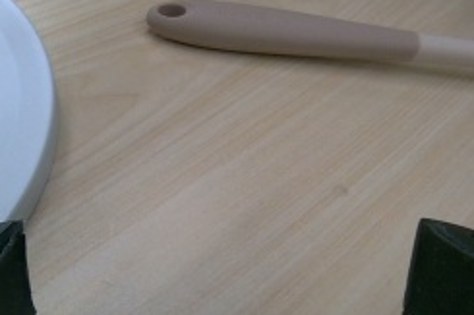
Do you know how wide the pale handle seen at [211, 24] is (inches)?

0.8 in

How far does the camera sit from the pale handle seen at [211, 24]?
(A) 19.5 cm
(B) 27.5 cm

(A) 19.5 cm

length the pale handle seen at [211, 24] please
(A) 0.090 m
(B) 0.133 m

(B) 0.133 m

